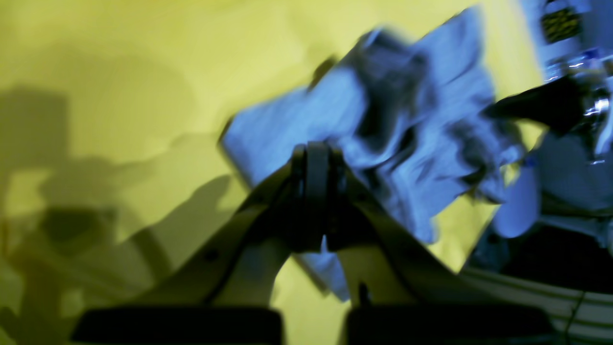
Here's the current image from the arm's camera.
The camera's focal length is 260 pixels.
(1) Please tell me the depth of the spot at (104,144) as seen from the camera. (Unit: cm)
Solution: 13.6 centimeters.
(2) In terms of distance from the camera, does the spot at (459,241) exceed the spot at (107,29)? Answer yes or no.
Solution: Yes.
(3) In this picture, how far from the camera is the spot at (246,122) (cm)?
Solution: 17.1 centimeters.
(4) Are the camera and the spot at (64,116) separated by more than 8.4 centimeters? Answer yes or no.
Solution: Yes.
(5) Is the spot at (263,112) more distant from the camera than 25 centimeters? Answer yes or no.
Solution: No.
